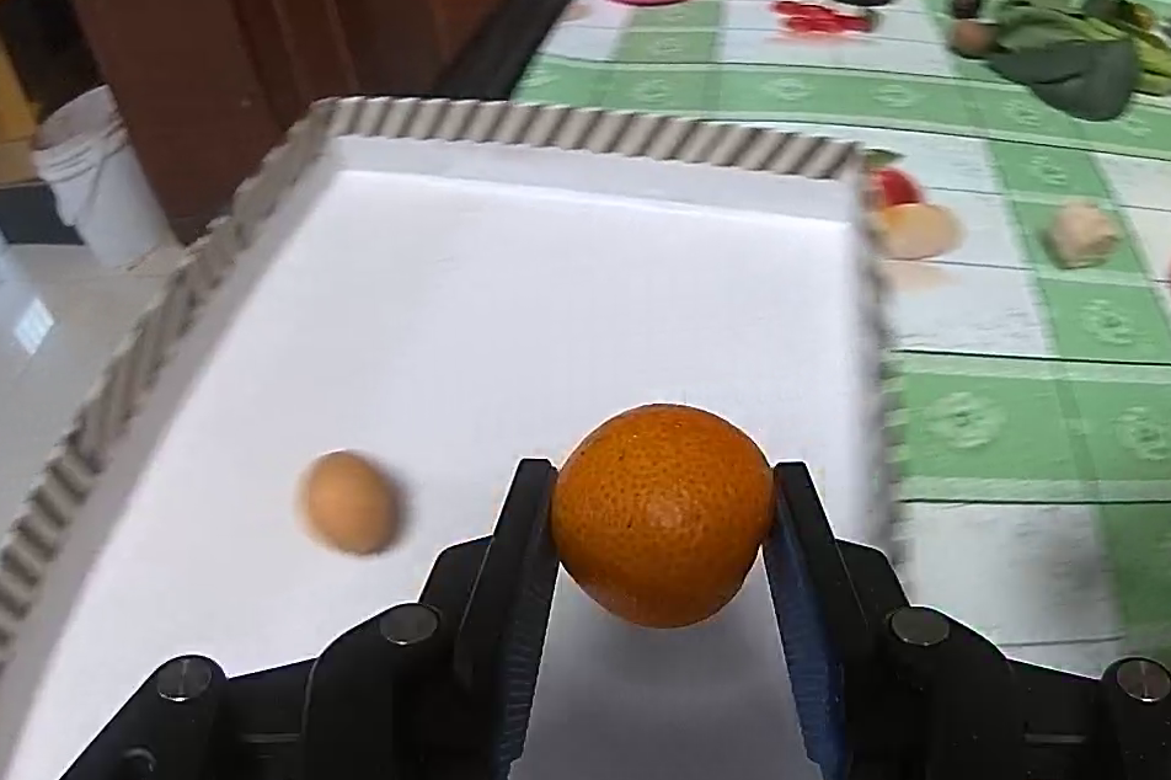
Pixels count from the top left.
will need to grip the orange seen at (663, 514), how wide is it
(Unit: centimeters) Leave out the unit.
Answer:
3.1
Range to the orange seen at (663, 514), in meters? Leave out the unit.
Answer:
0.098
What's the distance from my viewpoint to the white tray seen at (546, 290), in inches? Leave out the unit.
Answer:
10.3
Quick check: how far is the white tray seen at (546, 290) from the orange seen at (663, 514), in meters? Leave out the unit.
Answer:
0.173
